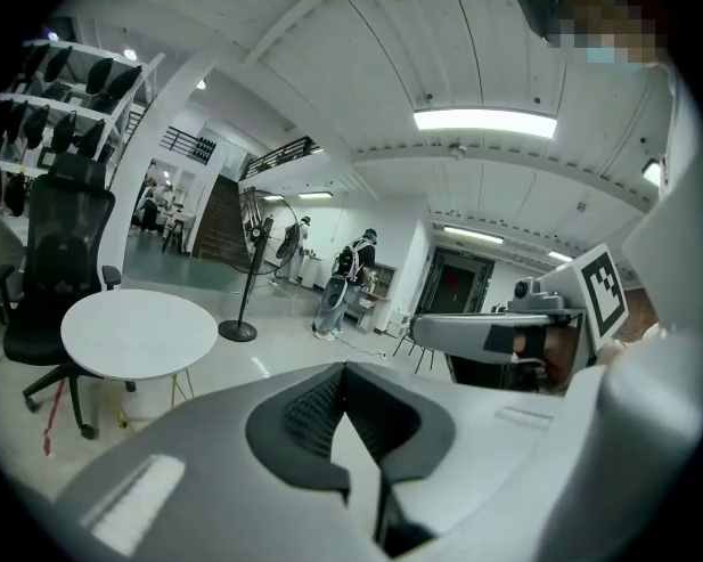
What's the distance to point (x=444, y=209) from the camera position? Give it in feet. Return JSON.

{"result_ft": 11.1}

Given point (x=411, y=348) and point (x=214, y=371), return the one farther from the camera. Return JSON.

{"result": "point (x=411, y=348)"}

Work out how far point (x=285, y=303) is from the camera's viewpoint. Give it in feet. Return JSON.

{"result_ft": 8.3}

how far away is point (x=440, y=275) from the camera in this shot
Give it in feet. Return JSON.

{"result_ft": 18.9}

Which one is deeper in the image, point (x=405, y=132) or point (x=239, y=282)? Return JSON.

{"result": "point (x=239, y=282)"}

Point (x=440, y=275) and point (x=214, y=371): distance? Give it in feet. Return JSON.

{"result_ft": 21.0}

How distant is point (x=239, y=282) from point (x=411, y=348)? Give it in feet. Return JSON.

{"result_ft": 10.3}

